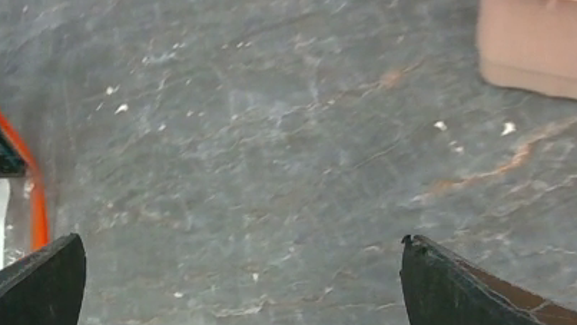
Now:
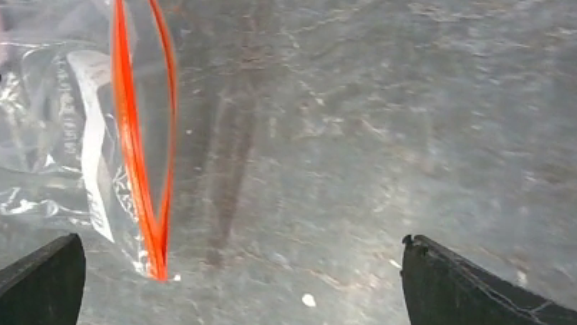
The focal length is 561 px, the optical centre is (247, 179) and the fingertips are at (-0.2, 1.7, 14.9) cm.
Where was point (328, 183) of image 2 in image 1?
[123, 256]
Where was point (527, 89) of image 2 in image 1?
[234, 171]
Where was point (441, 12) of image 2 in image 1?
[179, 140]
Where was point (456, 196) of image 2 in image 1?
[207, 241]
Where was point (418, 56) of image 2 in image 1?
[171, 166]
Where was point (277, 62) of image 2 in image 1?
[75, 187]
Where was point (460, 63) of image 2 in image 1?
[195, 165]
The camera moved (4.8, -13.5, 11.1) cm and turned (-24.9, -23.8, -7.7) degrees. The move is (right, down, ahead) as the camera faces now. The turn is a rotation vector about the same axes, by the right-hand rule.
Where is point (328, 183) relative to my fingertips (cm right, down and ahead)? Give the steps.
Same point in image 1: (123, 256)
Lens distortion: small
Corrected for the turn = (123, 256) rotated by (24.9, 23.8, 7.7) degrees = (370, 2)
Shift in y = 2 − 183 = -181 px
Pixels from centre = 2 − 179 = -177 px
Depth = (focal length × move down − pixels from centre × move ahead) ÷ shift = (561 × (-13.5) − (-177) × 11.1) ÷ (-181) = (-7573.5 − (-1964.7)) ÷ (-181) = -5608.8 ÷ (-181) = 31.0 cm
Right of the camera = (x − centre x) × depth ÷ focal length = (328 − 247) × 31.0 ÷ 561 = 4.5 cm
Down from the camera = (y − centre y) × depth ÷ focal length = (183 − 179) × 31.0 ÷ 561 = 0.2 cm
Offset = (right, down, depth) − fingertips = (4.5, 0.2, 31.0) − (-0.2, 1.7, 14.9) = (4.7, -1.5, 16.1) cm
Between the fingers? no
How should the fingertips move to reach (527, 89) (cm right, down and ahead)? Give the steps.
Same point in image 1: (234, 171)
Lens distortion: small
Corrected for the turn = (234, 171) rotated by (24.9, 23.8, 7.7) degrees = (517, -91)
Shift in y = -91 − 89 = -180 px
Pixels from centre = -91 − 179 = -270 px
Depth = (focal length × move down − pixels from centre × move ahead) ÷ shift = (561 × (-13.5) − (-270) × 11.1) ÷ (-180) = (-7573.5 − (-2997)) ÷ (-180) = -4576.5 ÷ (-180) = 25.4 cm
Right of the camera = (x − centre x) × depth ÷ focal length = (527 − 247) × 25.4 ÷ 561 = 12.7 cm
Down from the camera = (y − centre y) × depth ÷ focal length = (89 − 179) × 25.4 ÷ 561 = -4.1 cm
Offset = (right, down, depth) − fingertips = (12.7, -4.1, 25.4) − (-0.2, 1.7, 14.9) = (12.9, -5.8, 10.5) cm
Between the fingers? no
